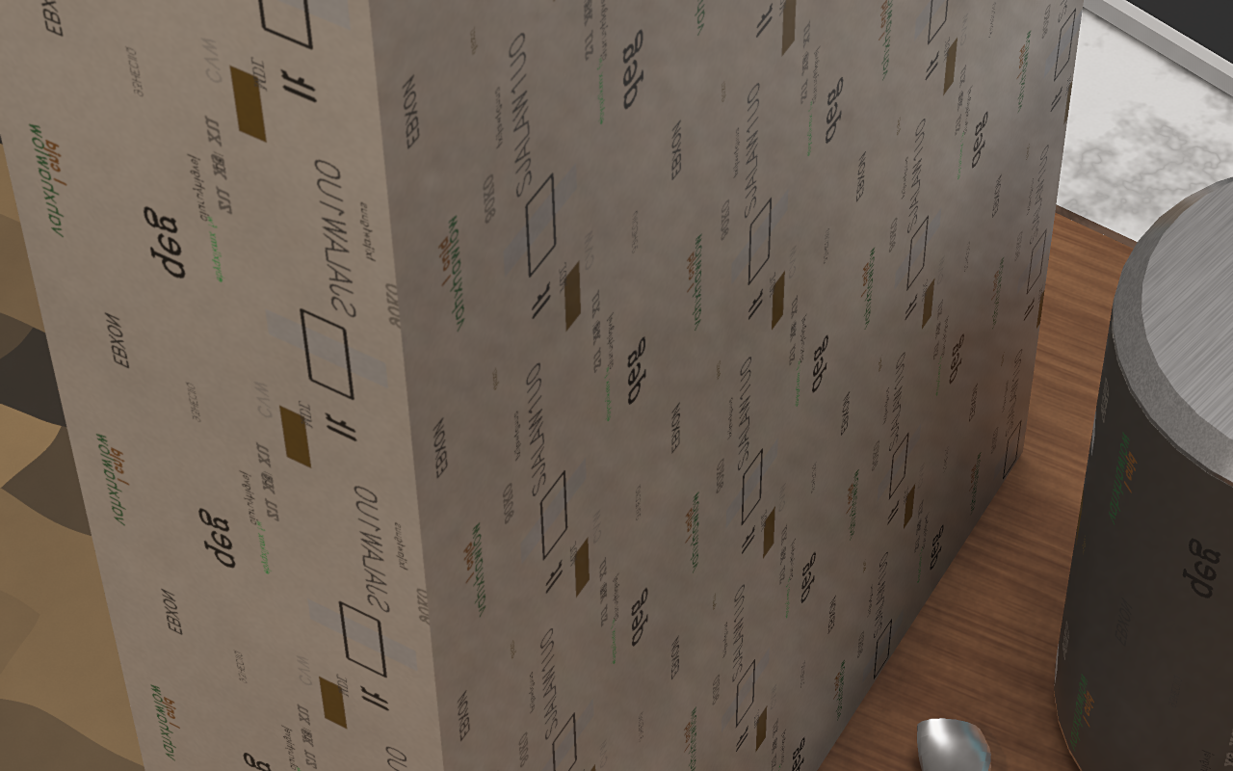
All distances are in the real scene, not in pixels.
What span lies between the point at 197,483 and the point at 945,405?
0.202 metres

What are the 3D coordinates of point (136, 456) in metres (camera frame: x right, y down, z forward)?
(-0.058, 0.009, 0.392)

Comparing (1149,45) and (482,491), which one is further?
(1149,45)

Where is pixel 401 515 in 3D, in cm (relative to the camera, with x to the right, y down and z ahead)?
(-2.5, 1.5, 36.9)

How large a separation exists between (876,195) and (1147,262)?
6.0cm

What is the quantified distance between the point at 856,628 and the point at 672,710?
0.286 ft

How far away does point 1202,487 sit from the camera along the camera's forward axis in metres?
0.494

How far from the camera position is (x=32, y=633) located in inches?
56.98

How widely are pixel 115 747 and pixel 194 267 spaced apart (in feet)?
3.544

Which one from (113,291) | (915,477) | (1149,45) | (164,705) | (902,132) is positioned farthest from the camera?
(1149,45)

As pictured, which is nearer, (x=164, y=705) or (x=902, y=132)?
(x=164, y=705)

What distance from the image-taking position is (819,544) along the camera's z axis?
1.714 feet

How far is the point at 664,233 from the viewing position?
40.2cm

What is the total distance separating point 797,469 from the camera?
49.4 cm

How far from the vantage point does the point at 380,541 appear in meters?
0.375

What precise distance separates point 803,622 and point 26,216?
202 mm

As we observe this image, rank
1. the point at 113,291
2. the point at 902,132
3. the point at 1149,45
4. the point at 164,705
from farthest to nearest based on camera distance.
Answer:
the point at 1149,45 > the point at 902,132 > the point at 164,705 > the point at 113,291

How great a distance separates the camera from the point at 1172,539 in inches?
20.03

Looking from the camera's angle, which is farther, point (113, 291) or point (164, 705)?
point (164, 705)

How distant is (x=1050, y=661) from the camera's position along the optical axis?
1.958 ft

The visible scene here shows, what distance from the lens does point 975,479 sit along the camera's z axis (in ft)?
1.973

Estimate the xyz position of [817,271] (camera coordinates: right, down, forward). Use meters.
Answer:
(0.029, -0.016, 0.464)

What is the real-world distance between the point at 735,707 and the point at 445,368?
173mm
